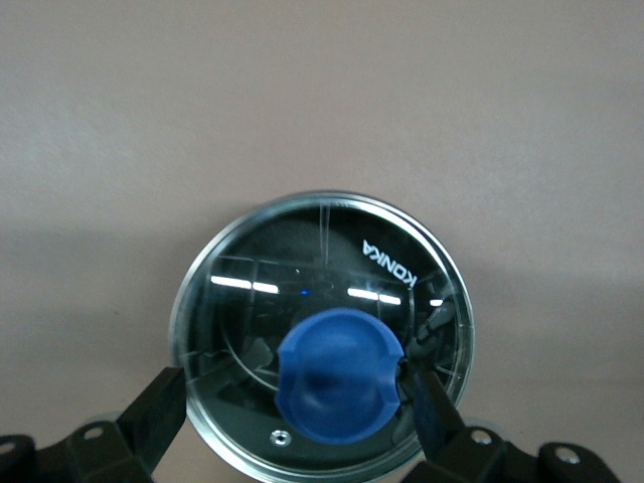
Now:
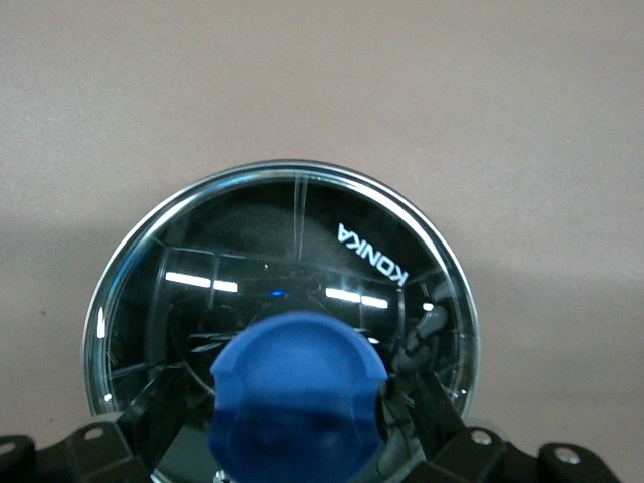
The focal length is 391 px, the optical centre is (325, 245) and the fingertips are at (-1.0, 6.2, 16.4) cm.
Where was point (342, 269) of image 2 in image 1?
[361, 272]
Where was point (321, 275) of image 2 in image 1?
[345, 277]
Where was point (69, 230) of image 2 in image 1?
[137, 244]
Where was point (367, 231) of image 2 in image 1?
[385, 245]
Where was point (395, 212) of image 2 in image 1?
[407, 230]
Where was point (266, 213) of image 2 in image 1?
[297, 228]
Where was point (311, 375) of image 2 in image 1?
[349, 353]
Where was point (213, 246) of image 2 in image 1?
[254, 254]
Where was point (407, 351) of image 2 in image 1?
[418, 340]
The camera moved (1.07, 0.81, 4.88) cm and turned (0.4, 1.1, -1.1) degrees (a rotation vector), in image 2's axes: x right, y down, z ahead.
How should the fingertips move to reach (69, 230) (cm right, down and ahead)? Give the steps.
In image 1: (137, 244)
Lens distortion: small
Corrected for the turn = (137, 244) rotated by (-0.4, -1.1, 1.1) degrees = (128, 243)
Shift in x = 128 - 69 = 59 px
Pixels from centre = 128 - 325 = -197 px
Depth = (focal length * move right - pixels from centre * move ahead) / shift = (391 * 1.07 - (-197) * 4.88) / 59 = (418.37 - (-961.36)) / 59 = 1379.73 / 59 = 23.4 cm
Right of the camera = (x - centre x) * depth / focal length = (69 - 325) * 23.4 / 391 = -15.3 cm
Down from the camera = (y - centre y) * depth / focal length = (230 - 245) * 23.4 / 391 = -0.9 cm
From the fingertips = (right, down, depth) - fingertips = (-15.3, -0.9, 23.4) - (-1.0, 6.2, 16.4) = (-14.3, -7.1, 7.0) cm
If I closed now, would that point be between the fingertips? no
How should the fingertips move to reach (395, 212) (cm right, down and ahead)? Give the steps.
In image 1: (407, 230)
Lens distortion: small
Corrected for the turn = (407, 230) rotated by (-0.4, -1.1, 1.1) degrees = (399, 234)
Shift in y = 234 - 212 = 22 px
Pixels from centre = 234 - 245 = -11 px
Depth = (focal length * move down - pixels from centre * move ahead) / shift = (391 * 0.81 - (-11) * 4.88) / 22 = (316.71 - (-53.68)) / 22 = 370.39 / 22 = 16.8 cm
Right of the camera = (x - centre x) * depth / focal length = (395 - 325) * 16.8 / 391 = 3.0 cm
Down from the camera = (y - centre y) * depth / focal length = (212 - 245) * 16.8 / 391 = -1.4 cm
From the fingertips = (right, down, depth) - fingertips = (3.0, -1.4, 16.8) - (-1.0, 6.2, 16.4) = (4.0, -7.6, 0.4) cm
If I closed now, would that point be between the fingertips? no
